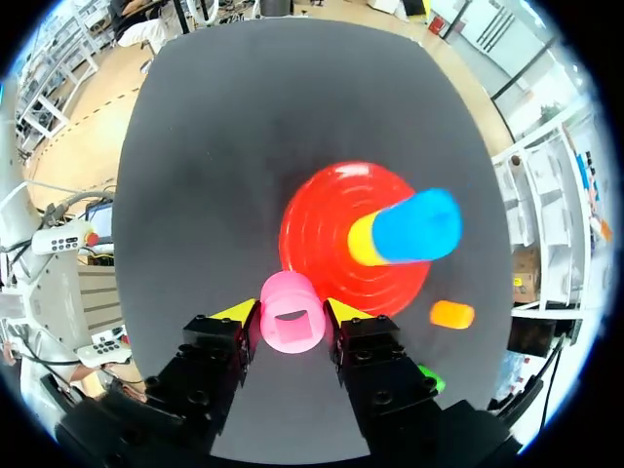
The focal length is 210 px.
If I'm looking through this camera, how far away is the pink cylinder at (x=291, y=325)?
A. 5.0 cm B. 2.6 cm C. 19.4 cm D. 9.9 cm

D.

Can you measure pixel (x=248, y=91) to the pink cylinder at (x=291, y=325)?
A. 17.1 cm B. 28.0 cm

B.

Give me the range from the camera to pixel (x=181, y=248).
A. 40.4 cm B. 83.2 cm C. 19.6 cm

C.

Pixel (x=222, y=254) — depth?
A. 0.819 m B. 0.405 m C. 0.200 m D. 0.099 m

C.

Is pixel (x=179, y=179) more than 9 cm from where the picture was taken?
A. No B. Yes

B.

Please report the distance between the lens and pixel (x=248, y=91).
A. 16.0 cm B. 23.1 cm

B.

